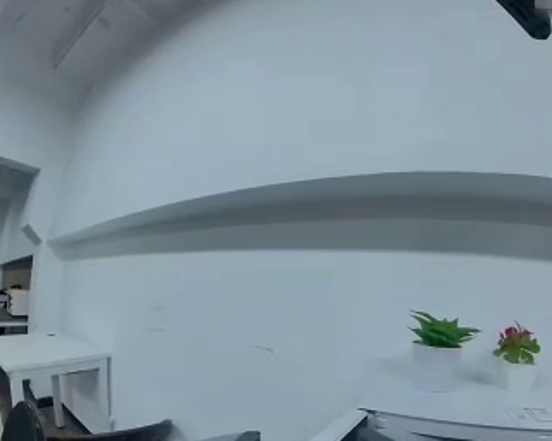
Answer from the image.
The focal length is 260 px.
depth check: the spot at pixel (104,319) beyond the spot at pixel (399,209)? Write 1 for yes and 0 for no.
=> 1
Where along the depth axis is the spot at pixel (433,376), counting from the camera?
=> 38.9cm
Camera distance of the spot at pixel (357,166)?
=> 65.8cm
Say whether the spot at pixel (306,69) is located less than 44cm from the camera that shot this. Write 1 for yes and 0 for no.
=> 0
